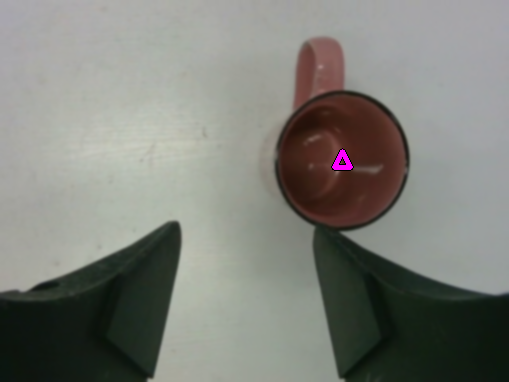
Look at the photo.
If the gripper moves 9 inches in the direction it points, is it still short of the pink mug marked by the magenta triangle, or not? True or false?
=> false
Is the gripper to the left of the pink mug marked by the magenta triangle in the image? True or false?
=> true
